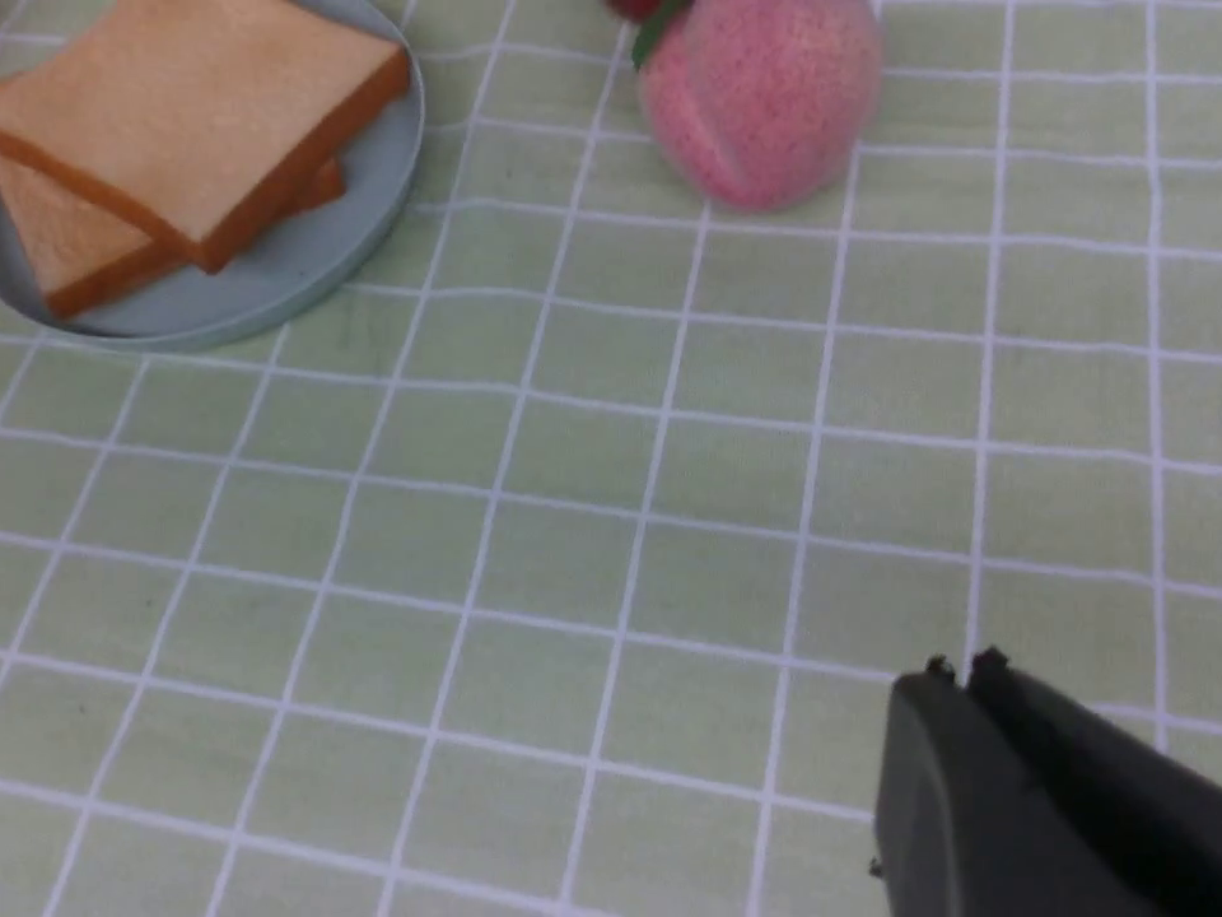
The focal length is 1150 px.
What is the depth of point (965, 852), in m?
0.08
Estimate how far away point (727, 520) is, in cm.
35.5
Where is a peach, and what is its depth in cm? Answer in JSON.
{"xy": [764, 65], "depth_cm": 35.8}
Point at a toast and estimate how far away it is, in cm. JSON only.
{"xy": [186, 112], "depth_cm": 43.2}
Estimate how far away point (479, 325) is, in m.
0.41
